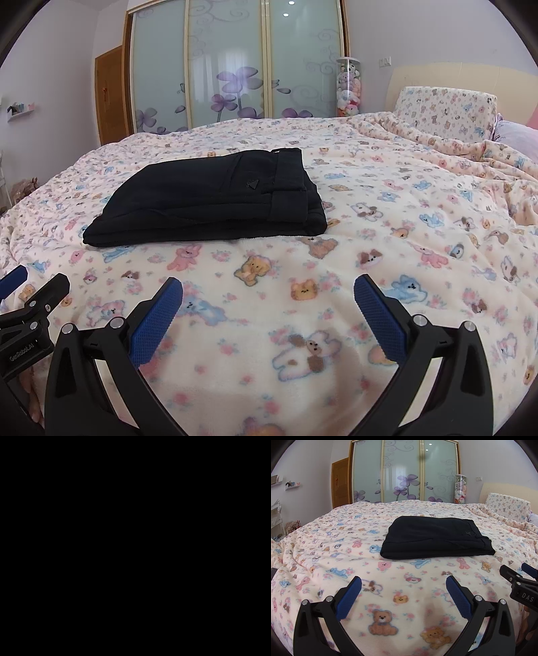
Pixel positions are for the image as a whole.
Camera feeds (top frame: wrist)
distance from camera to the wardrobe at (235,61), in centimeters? Its depth is about 168 cm.
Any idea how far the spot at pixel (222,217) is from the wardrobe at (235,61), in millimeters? roughly 2212 mm
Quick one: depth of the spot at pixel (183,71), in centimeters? 167 cm, roughly.
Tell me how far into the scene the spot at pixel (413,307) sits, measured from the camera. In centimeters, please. 12 cm from the camera.
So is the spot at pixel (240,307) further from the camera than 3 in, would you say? yes
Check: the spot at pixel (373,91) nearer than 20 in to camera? no
